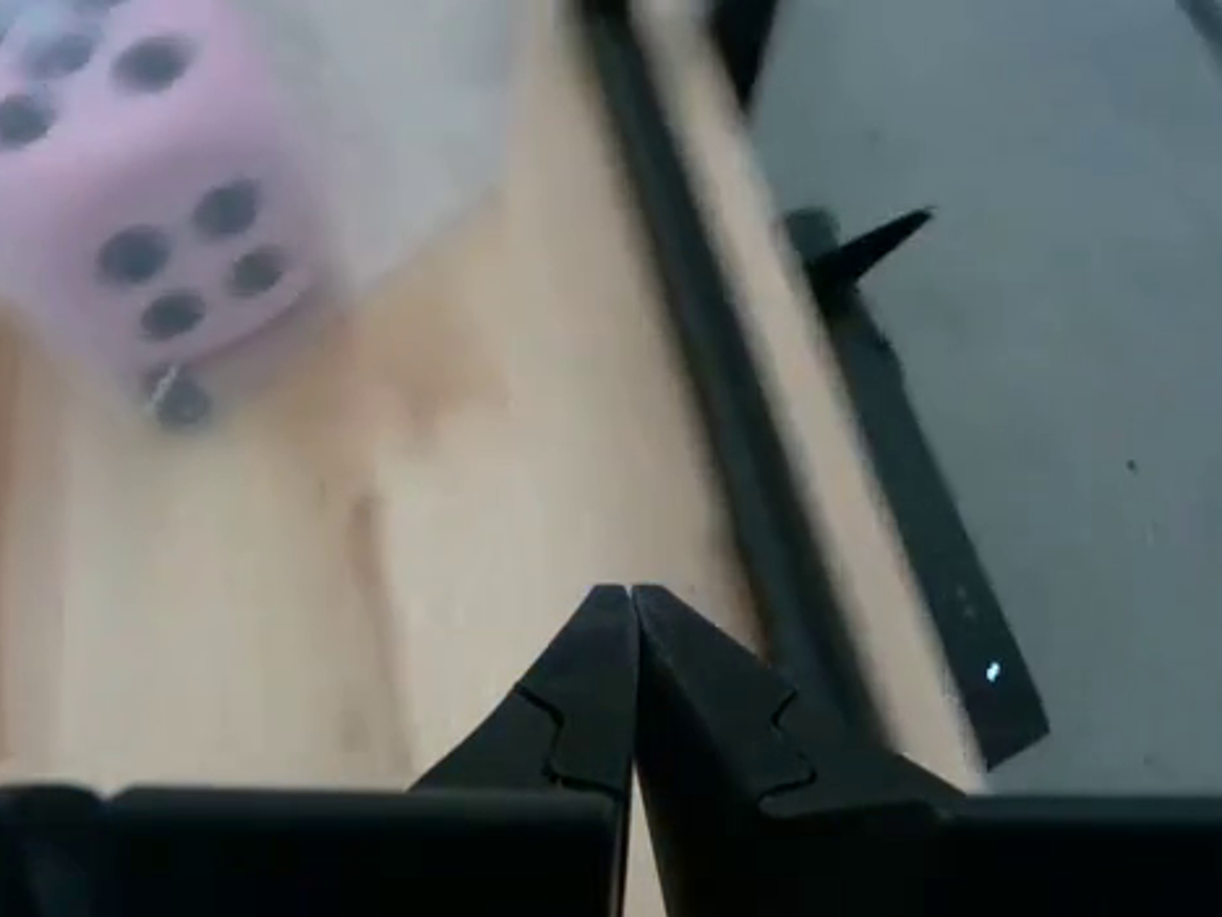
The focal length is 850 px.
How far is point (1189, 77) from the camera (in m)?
1.496
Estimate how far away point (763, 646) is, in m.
0.225
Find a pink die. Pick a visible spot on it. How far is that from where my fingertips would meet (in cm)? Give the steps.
Where the fingertips would meet: at (631, 617), depth ≈ 10.9 cm
Pink die: at (105, 134), depth ≈ 19.0 cm
Ahead = object depth − fingertip depth = 19.0 − 10.9 = 8.1 cm
Right of the fingertips ≈ -11.1 cm
Down from the fingertips ≈ -9.5 cm
Distance = √(ahead² + right² + down²) = √(8.1² + (-11.1)² + (-9.5)²) = 16.7 cm
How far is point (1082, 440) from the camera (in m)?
1.207
